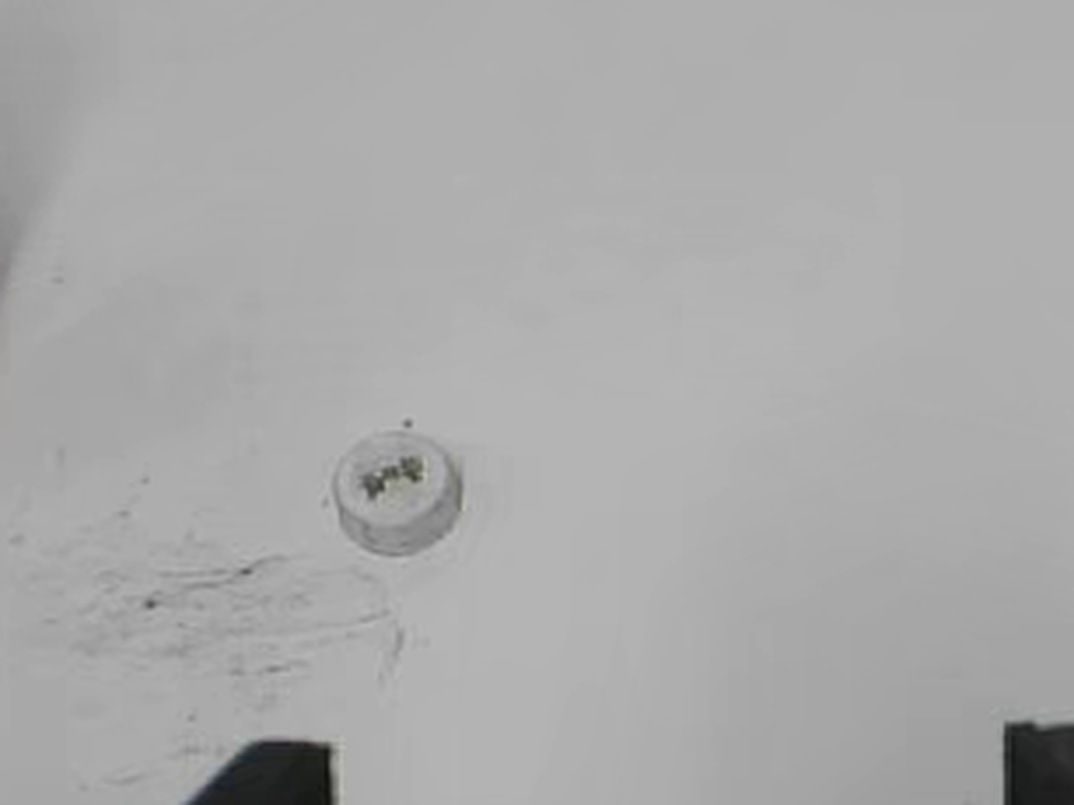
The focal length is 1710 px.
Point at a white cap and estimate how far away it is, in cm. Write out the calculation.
Location: (397, 488)
Opposite edges: (334, 493), (460, 493)
Span in the image = 460 - 334 = 126 px
Real span ≈ 3.1 cm
Depth = focal length * real span / span in the image = 1710 * 3.1 / 126 = 42.1 cm
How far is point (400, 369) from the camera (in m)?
0.458
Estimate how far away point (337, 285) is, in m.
0.475
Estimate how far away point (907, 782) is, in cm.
38.5
